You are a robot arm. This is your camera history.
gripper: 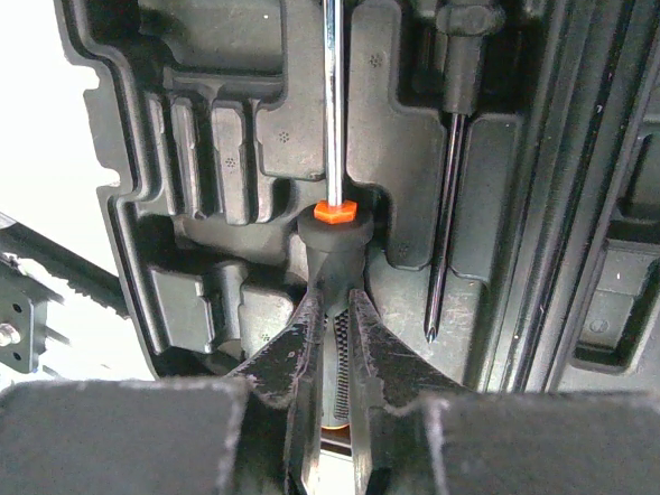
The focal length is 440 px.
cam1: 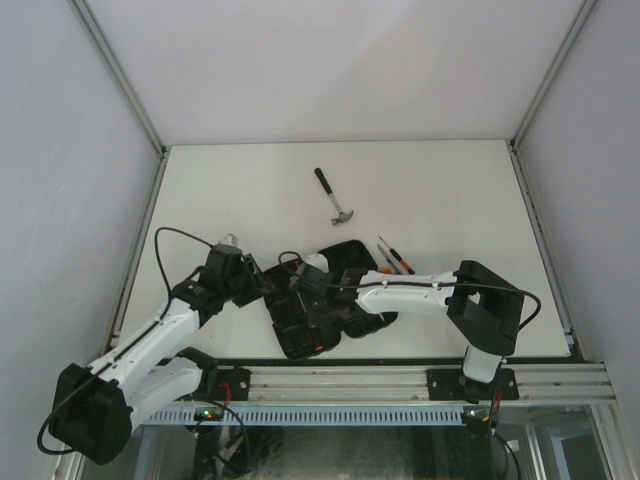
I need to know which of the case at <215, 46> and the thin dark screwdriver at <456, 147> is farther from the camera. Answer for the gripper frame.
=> the case
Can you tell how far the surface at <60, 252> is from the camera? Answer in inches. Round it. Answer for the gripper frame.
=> 9 inches
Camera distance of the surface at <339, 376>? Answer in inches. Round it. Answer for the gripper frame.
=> 6 inches
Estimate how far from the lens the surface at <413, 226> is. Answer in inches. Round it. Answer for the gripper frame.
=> 5 inches
